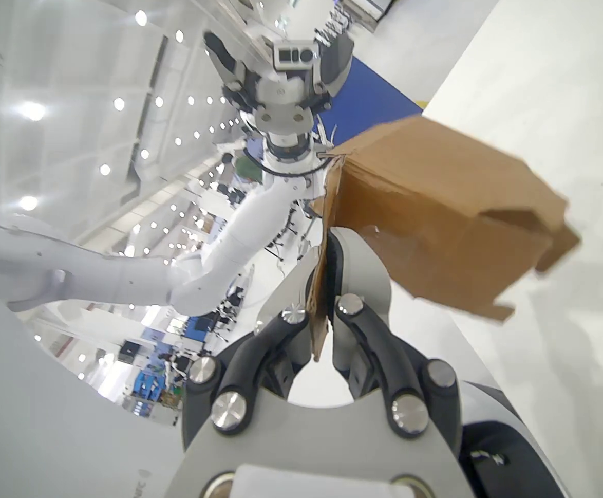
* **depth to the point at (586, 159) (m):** 0.214
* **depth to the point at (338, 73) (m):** 0.245
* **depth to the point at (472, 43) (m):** 0.472
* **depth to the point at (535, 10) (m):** 0.340
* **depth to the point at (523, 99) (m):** 0.309
